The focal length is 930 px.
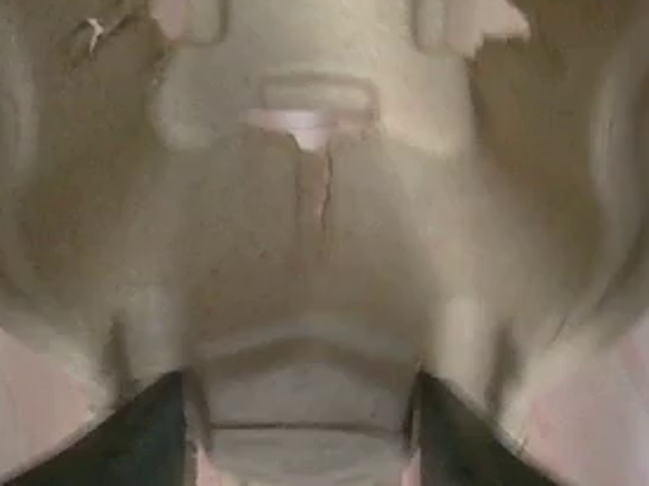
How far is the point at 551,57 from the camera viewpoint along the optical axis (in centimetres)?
13.1

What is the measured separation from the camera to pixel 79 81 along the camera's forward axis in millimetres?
136

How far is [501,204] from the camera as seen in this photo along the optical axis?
0.145m

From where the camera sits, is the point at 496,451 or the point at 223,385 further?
the point at 223,385

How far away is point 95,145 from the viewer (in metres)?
0.142

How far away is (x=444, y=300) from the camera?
14.4 cm

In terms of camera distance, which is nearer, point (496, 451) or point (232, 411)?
point (496, 451)

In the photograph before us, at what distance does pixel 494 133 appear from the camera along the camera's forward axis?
0.472 ft

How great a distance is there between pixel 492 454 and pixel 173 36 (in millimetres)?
81

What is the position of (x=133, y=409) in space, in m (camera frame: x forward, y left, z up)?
(0.122, 0.025, -0.022)

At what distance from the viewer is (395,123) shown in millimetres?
149

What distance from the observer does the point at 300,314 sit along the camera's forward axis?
0.465ft

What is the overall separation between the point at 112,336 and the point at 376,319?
4.1cm

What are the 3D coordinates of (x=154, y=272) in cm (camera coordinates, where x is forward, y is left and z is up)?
(14.6, 2.7, -0.5)

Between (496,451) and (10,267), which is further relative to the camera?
(10,267)

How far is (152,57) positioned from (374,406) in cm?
6.4

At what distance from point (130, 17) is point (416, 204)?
5.2 cm

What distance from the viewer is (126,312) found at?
0.144 meters

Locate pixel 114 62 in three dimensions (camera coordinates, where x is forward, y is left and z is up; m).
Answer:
(0.140, 0.031, 0.027)

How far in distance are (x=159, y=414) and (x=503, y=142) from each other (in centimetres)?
6.6

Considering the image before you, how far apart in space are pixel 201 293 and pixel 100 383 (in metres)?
0.021
